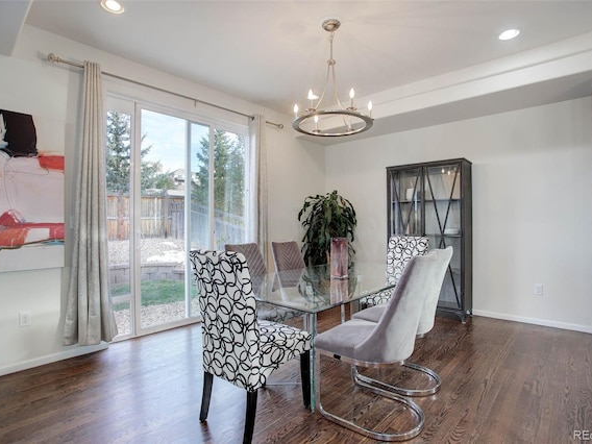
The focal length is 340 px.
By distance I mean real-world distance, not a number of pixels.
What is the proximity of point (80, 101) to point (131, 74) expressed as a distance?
605mm

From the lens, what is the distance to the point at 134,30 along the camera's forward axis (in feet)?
9.49

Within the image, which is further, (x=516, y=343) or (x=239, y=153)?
(x=239, y=153)

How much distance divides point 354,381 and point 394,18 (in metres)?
2.82

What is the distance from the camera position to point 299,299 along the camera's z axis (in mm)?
2126

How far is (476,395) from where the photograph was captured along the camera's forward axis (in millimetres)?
2215

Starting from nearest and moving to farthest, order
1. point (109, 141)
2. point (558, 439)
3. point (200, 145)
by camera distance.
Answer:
point (558, 439) → point (109, 141) → point (200, 145)

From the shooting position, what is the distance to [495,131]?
401cm

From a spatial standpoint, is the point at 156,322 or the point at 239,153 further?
the point at 239,153

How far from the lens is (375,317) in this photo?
8.29ft

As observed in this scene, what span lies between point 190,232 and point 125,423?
2245 mm

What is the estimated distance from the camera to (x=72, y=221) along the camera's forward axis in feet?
10.0

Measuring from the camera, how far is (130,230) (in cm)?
350

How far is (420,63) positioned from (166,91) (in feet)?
8.93

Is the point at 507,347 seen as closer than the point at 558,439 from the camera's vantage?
No

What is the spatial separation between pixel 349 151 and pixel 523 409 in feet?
13.6

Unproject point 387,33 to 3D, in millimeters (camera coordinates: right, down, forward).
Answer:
(785, -1616, 2857)

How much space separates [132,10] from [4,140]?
142 centimetres

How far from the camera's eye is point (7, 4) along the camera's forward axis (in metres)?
2.11

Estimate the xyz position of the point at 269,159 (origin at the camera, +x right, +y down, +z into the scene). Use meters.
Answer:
(-0.37, -0.88, 4.79)

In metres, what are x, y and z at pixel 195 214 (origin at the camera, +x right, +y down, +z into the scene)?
(-1.19, -0.09, 4.04)

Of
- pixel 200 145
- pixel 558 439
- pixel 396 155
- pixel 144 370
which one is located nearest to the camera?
pixel 558 439

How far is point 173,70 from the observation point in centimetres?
366
